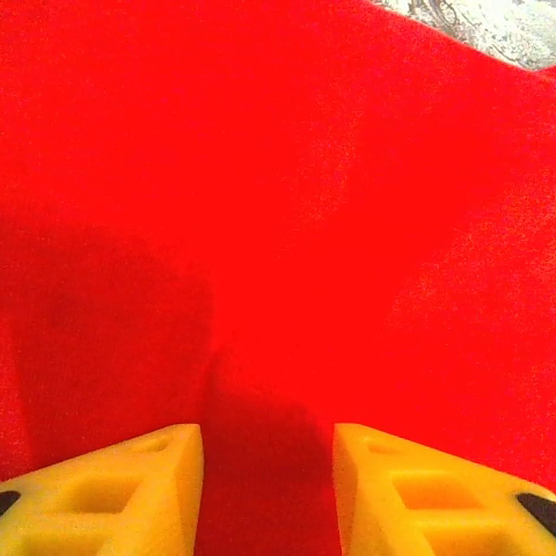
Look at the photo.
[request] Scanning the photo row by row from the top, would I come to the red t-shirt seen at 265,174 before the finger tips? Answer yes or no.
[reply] yes
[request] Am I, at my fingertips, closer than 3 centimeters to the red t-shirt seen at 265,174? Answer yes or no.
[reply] no
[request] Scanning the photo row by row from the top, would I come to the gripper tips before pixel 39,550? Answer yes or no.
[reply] yes
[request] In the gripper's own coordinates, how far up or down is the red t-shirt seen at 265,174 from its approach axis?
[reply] 4.7 centimeters up
